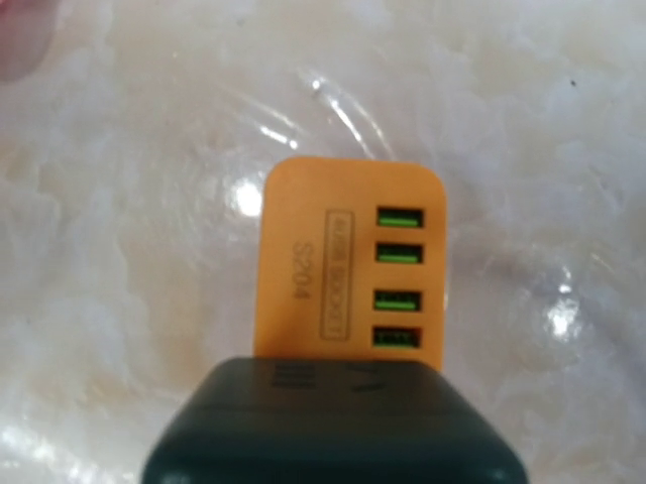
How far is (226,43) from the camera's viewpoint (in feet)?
0.548

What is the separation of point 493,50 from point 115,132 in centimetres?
13.5

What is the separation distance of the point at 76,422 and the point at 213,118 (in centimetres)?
10.8

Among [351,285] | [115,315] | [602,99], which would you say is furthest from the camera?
[602,99]

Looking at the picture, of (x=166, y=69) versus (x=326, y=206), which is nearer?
(x=326, y=206)

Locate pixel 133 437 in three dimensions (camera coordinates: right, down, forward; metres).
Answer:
(-0.058, 0.061, 0.150)

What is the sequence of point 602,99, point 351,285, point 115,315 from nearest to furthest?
1. point 351,285
2. point 115,315
3. point 602,99

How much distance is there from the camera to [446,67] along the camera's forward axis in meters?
0.172

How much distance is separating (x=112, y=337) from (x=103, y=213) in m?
0.040

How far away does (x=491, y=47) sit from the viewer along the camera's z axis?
6.85 inches

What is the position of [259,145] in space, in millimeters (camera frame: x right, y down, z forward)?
(-19, -31, 164)

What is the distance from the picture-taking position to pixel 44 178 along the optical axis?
6.20 inches

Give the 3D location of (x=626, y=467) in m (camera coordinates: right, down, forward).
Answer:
(0.111, 0.081, 0.160)

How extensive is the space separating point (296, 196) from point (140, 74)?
0.078 m

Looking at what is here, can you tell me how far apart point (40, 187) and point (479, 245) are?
0.480ft

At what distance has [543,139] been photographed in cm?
17.1

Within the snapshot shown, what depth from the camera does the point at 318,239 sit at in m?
0.129

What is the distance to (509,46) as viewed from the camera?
0.573ft

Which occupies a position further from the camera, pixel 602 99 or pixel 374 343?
pixel 602 99

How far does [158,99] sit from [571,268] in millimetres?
151

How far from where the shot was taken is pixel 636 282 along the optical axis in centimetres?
16.8

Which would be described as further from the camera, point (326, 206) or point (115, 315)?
point (115, 315)

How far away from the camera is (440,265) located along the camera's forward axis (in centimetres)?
12.9
